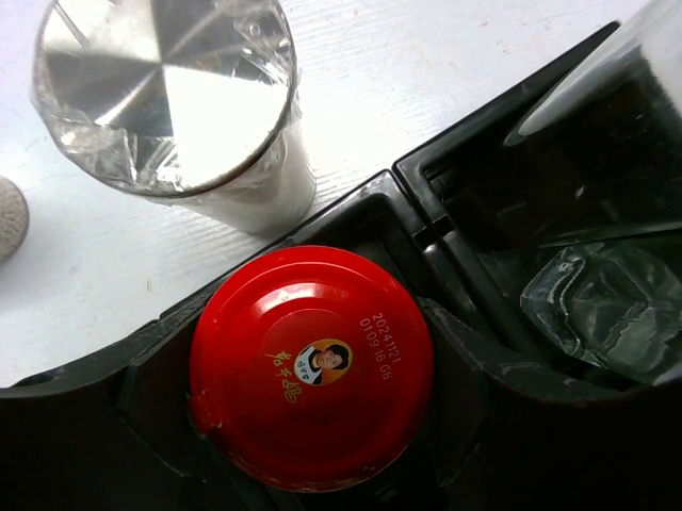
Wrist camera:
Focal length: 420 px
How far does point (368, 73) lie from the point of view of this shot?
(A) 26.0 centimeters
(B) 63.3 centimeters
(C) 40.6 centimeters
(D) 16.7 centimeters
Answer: (A) 26.0 centimeters
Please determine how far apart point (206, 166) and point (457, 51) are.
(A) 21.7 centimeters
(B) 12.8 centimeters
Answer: (A) 21.7 centimeters
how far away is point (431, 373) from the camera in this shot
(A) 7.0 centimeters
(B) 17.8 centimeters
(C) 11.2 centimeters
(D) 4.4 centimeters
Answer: (C) 11.2 centimeters
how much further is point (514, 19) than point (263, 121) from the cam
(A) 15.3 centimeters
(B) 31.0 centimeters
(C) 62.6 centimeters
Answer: (A) 15.3 centimeters
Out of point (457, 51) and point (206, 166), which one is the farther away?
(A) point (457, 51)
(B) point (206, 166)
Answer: (A) point (457, 51)
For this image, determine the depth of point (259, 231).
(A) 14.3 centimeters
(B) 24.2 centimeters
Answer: (B) 24.2 centimeters
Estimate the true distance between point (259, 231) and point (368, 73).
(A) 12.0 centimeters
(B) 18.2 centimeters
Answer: (A) 12.0 centimeters
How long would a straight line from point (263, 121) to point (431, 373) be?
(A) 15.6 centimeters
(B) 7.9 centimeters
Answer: (B) 7.9 centimeters
